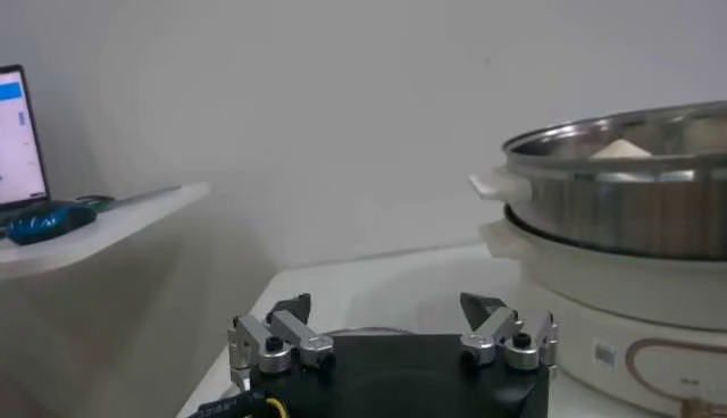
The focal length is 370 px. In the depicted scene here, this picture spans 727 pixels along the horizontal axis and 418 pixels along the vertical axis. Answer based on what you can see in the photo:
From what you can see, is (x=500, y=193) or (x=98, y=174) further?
(x=98, y=174)

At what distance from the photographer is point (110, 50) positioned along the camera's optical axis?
2.190 feet

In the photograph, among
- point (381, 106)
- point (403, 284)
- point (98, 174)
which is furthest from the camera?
point (98, 174)

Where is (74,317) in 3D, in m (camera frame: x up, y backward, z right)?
(-0.235, -0.828, -0.657)

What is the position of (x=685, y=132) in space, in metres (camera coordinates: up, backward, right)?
(0.092, -0.423, 0.365)

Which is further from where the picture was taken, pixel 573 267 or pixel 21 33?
pixel 21 33

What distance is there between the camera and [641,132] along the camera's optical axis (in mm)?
441

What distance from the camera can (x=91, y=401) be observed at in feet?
2.922

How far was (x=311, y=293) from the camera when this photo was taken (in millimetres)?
631

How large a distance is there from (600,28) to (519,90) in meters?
0.154

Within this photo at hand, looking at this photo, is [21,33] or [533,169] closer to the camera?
[533,169]

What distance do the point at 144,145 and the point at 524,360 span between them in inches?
30.20

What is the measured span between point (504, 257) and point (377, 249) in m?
0.390

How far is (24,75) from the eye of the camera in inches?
25.76

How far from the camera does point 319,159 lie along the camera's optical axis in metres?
0.695

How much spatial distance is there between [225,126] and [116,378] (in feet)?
2.176

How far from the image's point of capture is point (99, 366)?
0.860 metres

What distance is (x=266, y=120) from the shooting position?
0.682 meters

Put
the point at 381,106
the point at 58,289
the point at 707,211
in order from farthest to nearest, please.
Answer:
the point at 58,289
the point at 381,106
the point at 707,211

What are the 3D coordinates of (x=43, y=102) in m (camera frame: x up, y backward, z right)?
(0.208, -0.702, -0.615)

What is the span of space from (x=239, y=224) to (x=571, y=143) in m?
0.591

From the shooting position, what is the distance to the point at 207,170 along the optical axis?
716mm

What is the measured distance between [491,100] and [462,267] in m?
0.292
